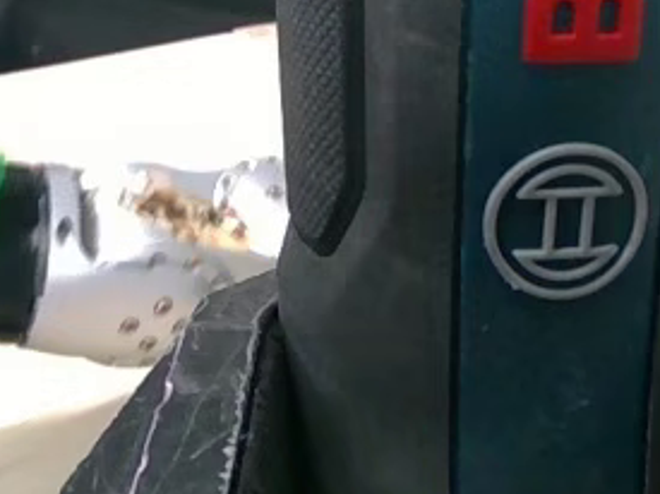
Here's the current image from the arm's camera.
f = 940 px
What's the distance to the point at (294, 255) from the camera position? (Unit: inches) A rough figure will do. roughly 3 in
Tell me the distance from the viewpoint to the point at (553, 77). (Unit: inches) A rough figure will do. roughly 2 in
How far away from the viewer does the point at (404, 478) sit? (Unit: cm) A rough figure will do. roughly 7 cm
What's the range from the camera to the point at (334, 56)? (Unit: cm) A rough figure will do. roughly 6 cm
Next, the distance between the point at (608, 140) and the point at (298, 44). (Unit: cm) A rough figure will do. roughly 2 cm
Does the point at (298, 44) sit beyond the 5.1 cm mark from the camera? yes
